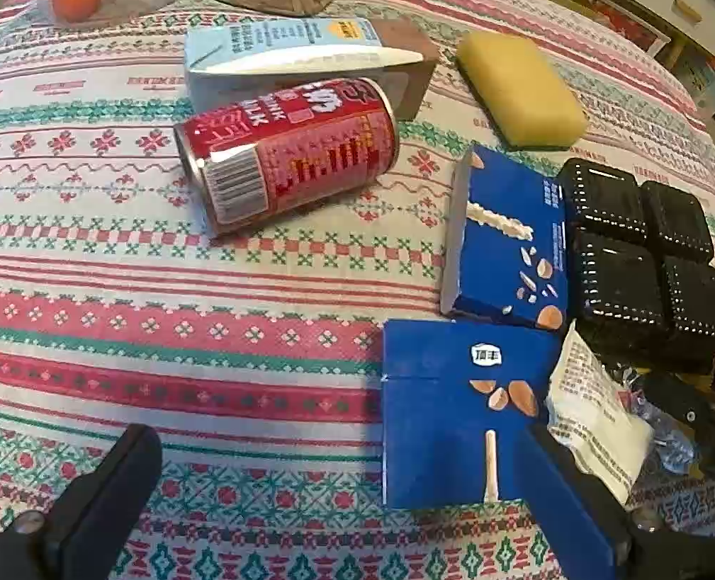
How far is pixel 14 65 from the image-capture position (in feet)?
0.668

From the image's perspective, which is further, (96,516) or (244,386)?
(244,386)

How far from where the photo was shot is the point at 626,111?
30.7cm

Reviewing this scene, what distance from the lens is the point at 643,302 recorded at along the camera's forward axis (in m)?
0.171

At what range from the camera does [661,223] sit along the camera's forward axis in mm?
189

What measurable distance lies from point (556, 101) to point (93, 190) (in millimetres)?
267

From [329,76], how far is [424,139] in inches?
2.73

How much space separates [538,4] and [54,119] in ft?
1.446

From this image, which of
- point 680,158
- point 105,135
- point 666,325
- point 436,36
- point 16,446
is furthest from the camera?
point 680,158

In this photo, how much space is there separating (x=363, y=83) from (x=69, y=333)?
0.531 ft

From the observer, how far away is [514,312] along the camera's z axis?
17.4cm

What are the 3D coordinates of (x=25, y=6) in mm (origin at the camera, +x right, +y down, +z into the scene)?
(-281, -252, 233)

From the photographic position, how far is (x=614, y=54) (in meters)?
0.352

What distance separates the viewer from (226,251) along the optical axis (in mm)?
180

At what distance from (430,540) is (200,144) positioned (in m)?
0.173

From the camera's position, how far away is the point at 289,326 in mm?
173

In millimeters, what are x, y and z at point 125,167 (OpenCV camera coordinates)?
(-113, -62, 187)

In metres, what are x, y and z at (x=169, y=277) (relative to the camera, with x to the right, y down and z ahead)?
(-0.078, -0.006, 0.170)

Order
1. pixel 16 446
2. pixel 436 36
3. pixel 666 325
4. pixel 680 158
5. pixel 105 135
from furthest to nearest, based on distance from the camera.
1. pixel 680 158
2. pixel 436 36
3. pixel 105 135
4. pixel 666 325
5. pixel 16 446

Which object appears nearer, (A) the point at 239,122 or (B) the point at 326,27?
(A) the point at 239,122

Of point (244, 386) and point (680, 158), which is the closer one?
point (244, 386)

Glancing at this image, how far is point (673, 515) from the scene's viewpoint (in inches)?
6.86

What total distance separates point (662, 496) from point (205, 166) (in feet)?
0.905
